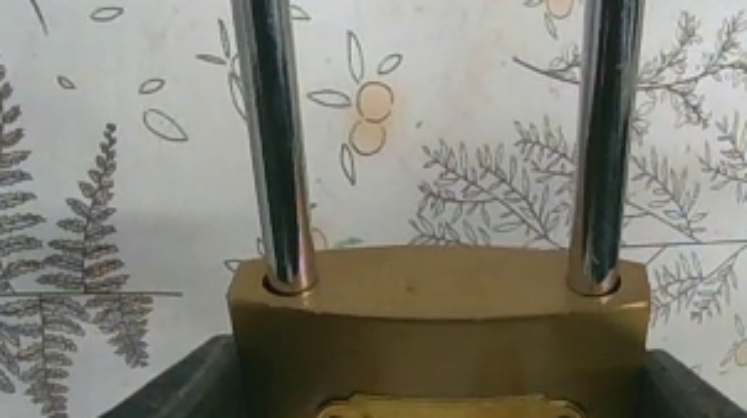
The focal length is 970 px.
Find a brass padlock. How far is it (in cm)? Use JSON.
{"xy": [439, 389], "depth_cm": 13.4}
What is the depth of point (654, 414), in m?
0.131
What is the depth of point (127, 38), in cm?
18.1
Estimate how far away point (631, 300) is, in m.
0.130
